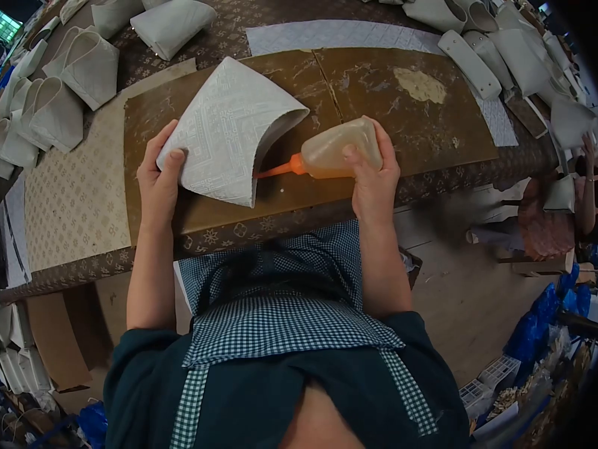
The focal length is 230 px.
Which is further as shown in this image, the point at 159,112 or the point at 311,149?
the point at 159,112

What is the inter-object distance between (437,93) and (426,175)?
0.202 meters

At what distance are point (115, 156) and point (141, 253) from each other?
0.232 m

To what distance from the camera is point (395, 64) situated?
1.198 ft

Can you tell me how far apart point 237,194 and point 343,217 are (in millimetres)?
180

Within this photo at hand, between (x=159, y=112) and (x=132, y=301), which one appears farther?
(x=159, y=112)

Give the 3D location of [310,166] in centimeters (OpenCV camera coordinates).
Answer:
(1.5, -7.6, 29.5)

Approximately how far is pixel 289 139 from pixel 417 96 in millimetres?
286

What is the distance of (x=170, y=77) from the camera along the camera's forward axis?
1.122 feet

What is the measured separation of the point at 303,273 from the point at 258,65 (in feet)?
1.463

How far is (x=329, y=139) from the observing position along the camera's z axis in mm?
274

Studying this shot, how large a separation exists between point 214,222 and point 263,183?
3.87 inches

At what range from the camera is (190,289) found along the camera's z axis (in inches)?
20.74

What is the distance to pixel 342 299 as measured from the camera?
0.433 metres

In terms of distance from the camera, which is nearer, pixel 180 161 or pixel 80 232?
pixel 180 161

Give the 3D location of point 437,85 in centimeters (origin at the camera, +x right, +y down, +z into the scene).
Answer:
(31.8, -30.2, 36.8)

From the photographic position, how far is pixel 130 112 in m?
0.330

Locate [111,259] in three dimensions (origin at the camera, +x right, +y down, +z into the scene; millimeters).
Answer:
(-356, 69, 326)

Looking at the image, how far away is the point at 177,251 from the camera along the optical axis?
0.336m

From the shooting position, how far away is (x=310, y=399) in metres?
0.168

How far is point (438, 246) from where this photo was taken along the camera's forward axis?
1093 mm
